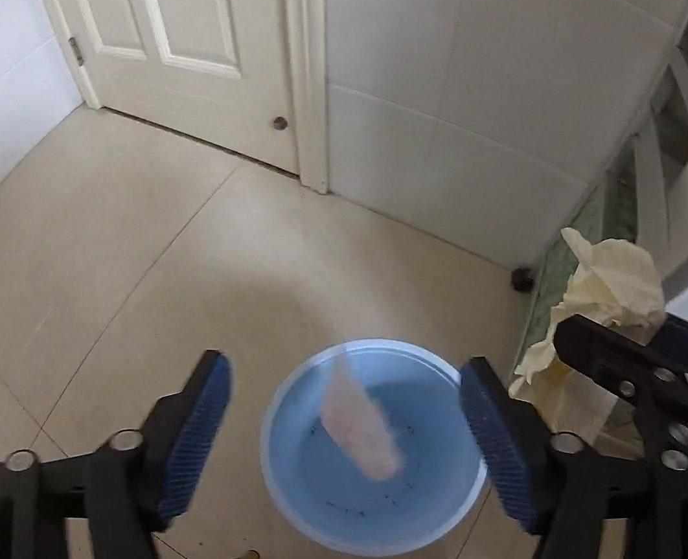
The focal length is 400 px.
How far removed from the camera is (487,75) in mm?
549

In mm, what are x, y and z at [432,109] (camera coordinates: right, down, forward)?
(151, -288, 657)

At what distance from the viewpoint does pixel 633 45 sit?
1.240ft

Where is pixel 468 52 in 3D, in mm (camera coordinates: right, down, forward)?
(185, -335, 531)

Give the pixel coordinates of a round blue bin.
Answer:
[431, 497]

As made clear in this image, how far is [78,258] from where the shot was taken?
862mm

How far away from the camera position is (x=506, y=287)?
82.9 centimetres

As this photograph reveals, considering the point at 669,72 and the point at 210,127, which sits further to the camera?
the point at 210,127

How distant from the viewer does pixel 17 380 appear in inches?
28.08

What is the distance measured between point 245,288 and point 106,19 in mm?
799

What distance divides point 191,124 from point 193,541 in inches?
39.30

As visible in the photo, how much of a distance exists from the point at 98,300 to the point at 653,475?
96.9cm

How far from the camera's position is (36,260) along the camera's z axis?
2.815 ft

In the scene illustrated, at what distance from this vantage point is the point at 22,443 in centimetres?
64.7

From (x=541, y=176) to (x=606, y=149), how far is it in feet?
0.454

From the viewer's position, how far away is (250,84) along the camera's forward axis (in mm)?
803

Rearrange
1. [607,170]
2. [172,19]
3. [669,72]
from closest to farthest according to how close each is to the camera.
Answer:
[669,72] → [607,170] → [172,19]

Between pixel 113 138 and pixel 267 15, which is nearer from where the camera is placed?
pixel 267 15
